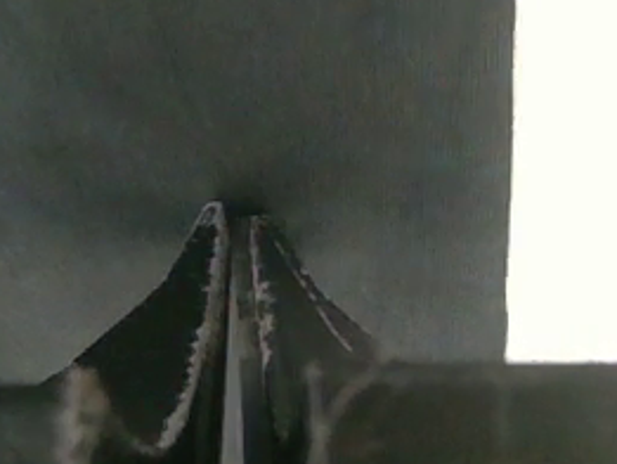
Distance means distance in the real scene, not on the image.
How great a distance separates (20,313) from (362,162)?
7.2cm

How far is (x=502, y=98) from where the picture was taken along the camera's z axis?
0.126 metres

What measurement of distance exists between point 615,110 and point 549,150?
0.011 m

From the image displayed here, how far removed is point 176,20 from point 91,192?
36 millimetres

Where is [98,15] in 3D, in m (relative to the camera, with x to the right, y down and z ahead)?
(-0.029, -0.029, 0.122)

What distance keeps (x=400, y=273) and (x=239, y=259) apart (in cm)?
3.4

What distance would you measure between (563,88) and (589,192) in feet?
0.068

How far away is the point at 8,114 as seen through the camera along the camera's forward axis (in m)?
0.136

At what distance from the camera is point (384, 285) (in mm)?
154

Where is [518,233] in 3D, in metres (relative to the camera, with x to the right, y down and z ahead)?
(0.033, 0.000, 0.151)

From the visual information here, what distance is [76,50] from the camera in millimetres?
127

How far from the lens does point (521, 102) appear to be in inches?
5.18

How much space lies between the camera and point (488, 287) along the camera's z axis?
0.152 meters

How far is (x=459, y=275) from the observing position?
15.1 centimetres

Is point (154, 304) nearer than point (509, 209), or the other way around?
point (154, 304)

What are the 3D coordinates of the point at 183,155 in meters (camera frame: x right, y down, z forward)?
(-0.019, -0.012, 0.138)

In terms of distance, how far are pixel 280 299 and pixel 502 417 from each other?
7.2 cm

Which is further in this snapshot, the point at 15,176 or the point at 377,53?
the point at 15,176

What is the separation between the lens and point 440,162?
0.135 m

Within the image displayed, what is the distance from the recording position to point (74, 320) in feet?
0.549
